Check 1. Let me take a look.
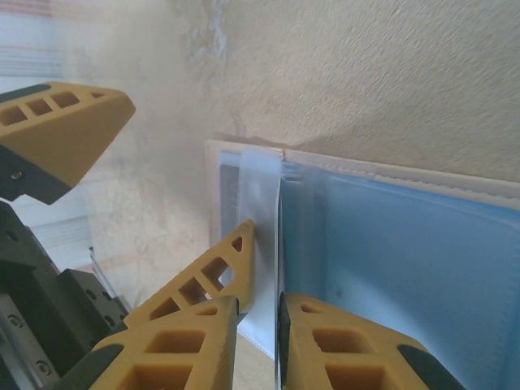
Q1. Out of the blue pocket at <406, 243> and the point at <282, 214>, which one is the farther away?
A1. The point at <282, 214> is further.

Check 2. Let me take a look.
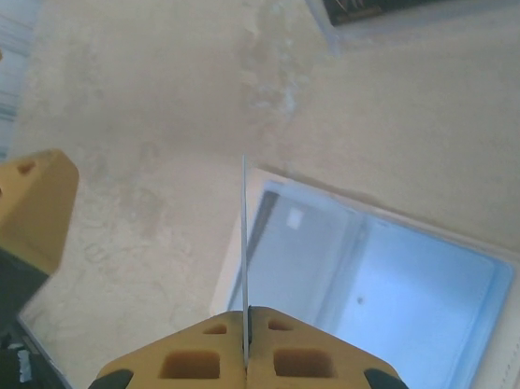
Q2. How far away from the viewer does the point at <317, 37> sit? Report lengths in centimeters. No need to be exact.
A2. Estimated at 23 cm.

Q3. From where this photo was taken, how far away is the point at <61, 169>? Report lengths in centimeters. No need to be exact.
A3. About 12 cm from the camera.

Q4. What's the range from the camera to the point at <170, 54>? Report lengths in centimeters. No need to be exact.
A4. 33 cm or so.

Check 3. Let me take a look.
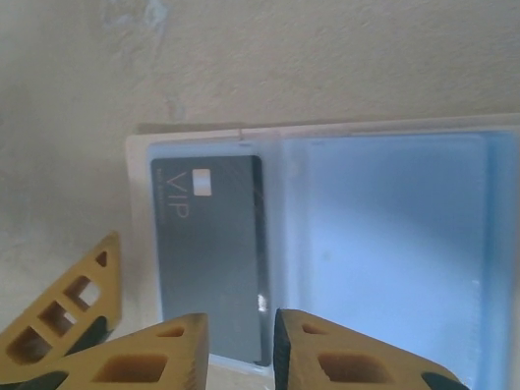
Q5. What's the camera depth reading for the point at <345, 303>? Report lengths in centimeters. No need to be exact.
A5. It's about 14 cm away.

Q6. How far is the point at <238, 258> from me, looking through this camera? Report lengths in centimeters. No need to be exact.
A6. Somewhere near 16 cm.

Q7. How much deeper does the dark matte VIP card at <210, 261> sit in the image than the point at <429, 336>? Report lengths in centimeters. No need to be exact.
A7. 4 cm behind.

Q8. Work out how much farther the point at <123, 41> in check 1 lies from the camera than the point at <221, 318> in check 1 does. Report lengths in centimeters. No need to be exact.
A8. 19 cm.

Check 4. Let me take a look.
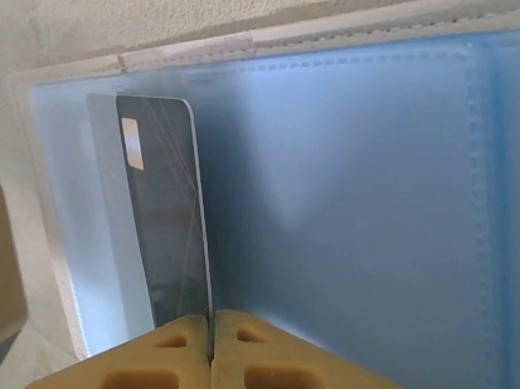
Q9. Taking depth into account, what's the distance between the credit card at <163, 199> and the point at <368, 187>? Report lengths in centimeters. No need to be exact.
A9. The distance is about 4 cm.

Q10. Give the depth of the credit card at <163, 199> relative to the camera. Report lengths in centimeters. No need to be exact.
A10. Roughly 10 cm.

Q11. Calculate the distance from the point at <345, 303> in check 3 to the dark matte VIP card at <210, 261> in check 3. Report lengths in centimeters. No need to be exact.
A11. Straight line: 6 cm.

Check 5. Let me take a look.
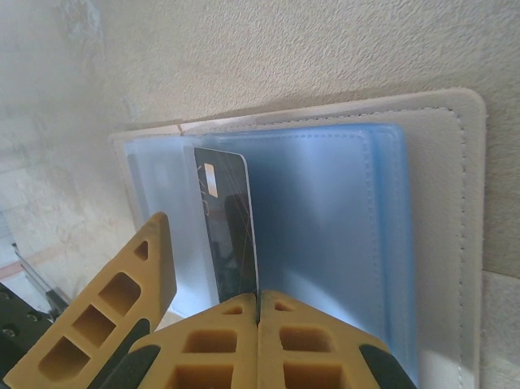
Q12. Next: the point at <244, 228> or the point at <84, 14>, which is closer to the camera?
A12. The point at <244, 228>.

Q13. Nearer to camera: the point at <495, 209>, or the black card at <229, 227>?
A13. The point at <495, 209> is the nearer one.

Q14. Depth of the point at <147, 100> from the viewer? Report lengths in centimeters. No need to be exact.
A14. Somewhere near 14 cm.

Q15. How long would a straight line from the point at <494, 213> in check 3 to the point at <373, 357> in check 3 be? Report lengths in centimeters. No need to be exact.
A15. roughly 7 cm

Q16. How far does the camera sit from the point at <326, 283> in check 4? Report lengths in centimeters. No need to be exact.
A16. Maybe 10 cm.

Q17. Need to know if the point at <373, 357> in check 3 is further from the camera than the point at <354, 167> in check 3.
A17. no

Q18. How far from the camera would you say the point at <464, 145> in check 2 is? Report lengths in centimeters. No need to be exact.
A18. Approximately 17 cm.

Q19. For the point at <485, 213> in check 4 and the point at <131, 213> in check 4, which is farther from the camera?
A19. Farther: the point at <131, 213> in check 4

